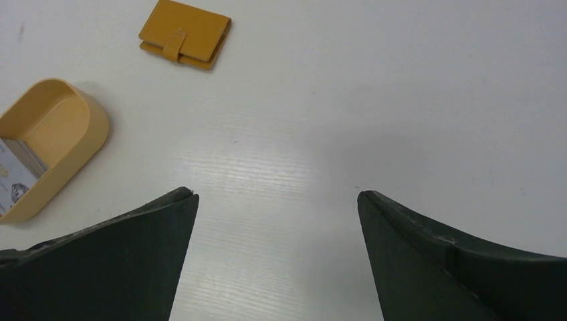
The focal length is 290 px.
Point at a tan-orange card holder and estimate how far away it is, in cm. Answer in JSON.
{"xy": [184, 33], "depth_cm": 37.1}
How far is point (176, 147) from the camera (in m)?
0.365
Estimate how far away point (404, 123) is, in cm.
34.6
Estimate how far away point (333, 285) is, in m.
0.321
